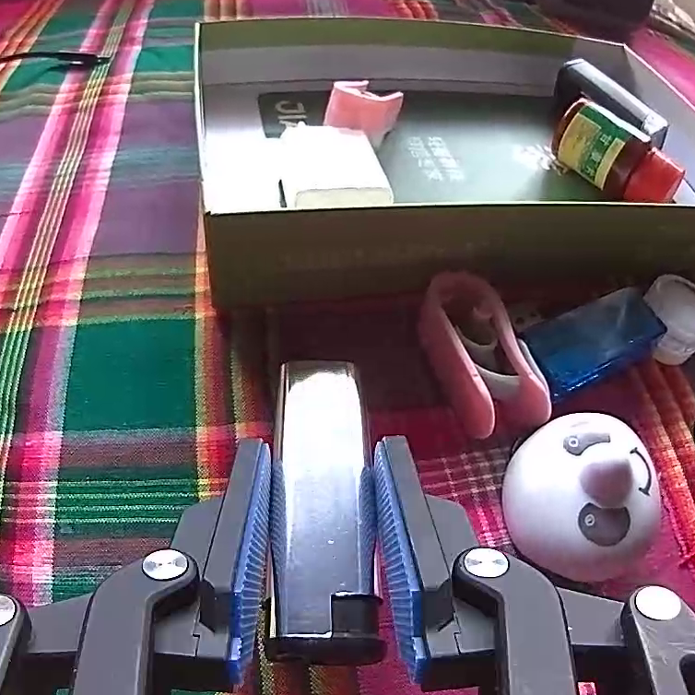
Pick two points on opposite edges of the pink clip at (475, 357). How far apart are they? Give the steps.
Physical size ≈ 2.4 cm
Edge pixels: (437, 378), (514, 337)
Size in pixels = √((514 - 437)² + (378 - 337)²) = 87 px
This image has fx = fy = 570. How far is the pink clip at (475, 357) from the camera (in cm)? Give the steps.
Distance = focal length · physical size / size in pixels = 570 · 2.4 / 87 = 15.7 cm
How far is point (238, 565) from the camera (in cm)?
8.0
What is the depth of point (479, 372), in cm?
14.5
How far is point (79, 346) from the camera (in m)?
0.157
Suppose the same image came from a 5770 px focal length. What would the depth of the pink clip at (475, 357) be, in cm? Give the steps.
Distance = focal length · physical size / size in pixels = 5770 · 2.4 / 87 = 159.2 cm
